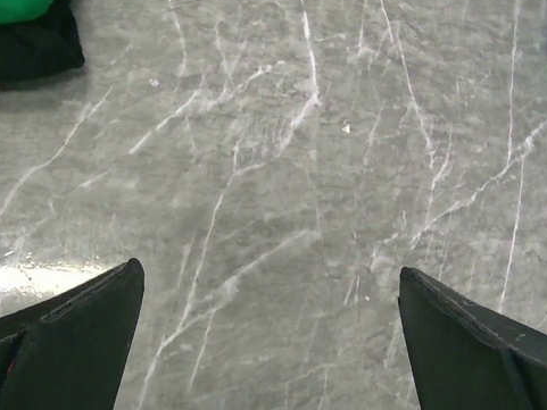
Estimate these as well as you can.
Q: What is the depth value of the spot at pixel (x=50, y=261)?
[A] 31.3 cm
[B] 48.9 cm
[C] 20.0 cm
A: [A]
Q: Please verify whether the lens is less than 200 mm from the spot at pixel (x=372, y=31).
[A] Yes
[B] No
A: [B]
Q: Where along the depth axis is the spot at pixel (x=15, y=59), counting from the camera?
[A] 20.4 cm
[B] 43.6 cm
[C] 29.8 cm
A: [C]
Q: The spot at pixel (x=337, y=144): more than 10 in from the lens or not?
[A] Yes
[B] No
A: [A]
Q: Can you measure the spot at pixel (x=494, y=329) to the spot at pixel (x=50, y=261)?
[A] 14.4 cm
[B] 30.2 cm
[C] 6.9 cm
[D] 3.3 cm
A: [B]
